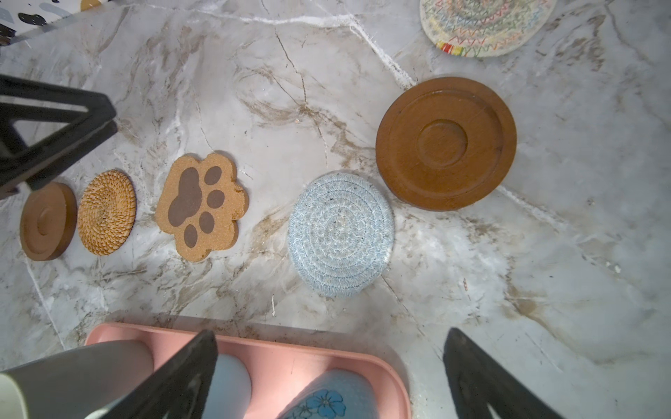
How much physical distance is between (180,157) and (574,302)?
15.63 inches

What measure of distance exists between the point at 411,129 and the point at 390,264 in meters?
0.114

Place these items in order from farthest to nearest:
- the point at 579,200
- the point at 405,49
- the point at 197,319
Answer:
1. the point at 197,319
2. the point at 405,49
3. the point at 579,200

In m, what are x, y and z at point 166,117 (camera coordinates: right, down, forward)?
(-0.214, -0.111, 0.310)

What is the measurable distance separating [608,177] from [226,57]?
385 mm

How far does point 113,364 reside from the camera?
0.232 meters

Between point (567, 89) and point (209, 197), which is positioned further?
point (209, 197)

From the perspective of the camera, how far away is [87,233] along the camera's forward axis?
0.321 m

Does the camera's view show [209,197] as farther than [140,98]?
No

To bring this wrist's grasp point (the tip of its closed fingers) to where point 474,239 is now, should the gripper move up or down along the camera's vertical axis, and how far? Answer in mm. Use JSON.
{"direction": "up", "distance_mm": 26}

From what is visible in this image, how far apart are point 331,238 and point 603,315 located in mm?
204

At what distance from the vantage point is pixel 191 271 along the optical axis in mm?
271

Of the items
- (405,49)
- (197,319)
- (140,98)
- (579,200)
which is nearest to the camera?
(579,200)

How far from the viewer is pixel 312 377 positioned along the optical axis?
21.6 cm

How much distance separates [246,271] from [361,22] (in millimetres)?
272

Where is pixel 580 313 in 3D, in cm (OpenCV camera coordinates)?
(18.0, 7.1, 16.9)

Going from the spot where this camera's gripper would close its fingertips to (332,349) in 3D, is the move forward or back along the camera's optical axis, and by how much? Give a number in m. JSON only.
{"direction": "forward", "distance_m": 0.114}

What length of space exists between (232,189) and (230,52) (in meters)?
0.164

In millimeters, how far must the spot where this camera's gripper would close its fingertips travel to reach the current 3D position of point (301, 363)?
154

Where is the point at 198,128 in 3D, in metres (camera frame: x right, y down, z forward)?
(-0.163, -0.092, 0.293)

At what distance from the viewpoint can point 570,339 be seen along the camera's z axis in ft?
0.555

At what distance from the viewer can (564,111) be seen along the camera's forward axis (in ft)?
0.609

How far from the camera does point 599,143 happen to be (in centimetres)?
17.7

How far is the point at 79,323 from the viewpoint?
1.033ft

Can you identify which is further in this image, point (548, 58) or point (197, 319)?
point (197, 319)

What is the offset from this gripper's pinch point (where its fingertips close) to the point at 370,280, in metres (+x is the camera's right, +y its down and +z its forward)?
(0.037, 0.010, 0.114)

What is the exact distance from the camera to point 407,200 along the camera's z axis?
0.661 feet
